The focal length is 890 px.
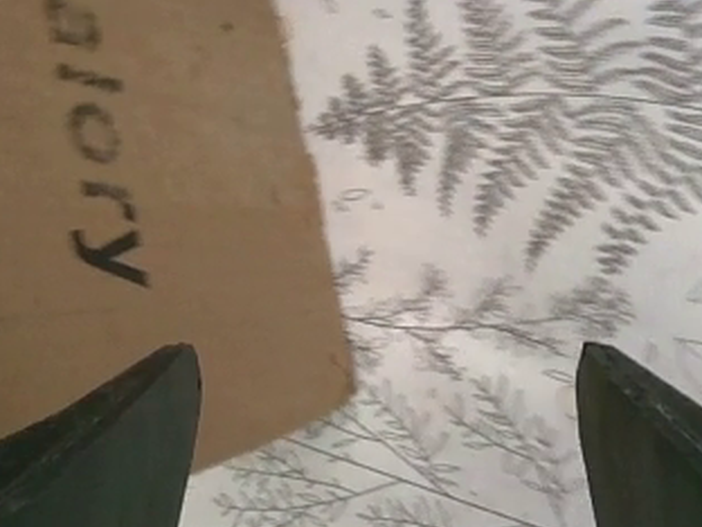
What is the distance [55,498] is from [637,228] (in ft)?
0.629

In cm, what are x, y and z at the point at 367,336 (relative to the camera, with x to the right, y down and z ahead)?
(0.5, 2.3, 27.7)

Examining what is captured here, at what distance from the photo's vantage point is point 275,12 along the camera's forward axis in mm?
287

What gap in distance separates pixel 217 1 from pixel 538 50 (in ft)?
0.307

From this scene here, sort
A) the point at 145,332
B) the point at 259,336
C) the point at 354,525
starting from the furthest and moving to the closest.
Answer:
the point at 354,525, the point at 259,336, the point at 145,332

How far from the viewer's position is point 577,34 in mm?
249

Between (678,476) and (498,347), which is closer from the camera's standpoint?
(678,476)

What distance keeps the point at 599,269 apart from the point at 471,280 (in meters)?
0.038

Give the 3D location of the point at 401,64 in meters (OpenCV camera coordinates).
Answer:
(0.016, -0.061, 0.271)

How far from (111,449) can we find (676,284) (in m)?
0.179

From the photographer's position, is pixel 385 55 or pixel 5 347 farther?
pixel 385 55

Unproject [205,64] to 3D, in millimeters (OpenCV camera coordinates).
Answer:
(-39, -54, 239)

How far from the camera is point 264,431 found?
0.231 m

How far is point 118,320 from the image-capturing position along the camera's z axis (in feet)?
0.601

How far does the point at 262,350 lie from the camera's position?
0.758 feet

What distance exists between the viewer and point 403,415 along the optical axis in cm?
27.3

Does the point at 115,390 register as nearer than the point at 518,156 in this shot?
Yes

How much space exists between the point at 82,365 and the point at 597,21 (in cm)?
16.8

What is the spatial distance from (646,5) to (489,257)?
0.084m

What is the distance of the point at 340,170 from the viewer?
279 millimetres

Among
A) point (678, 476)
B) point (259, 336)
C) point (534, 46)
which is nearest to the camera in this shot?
point (678, 476)

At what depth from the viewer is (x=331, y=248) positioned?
0.281 m

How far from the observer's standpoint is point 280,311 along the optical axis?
0.800 feet
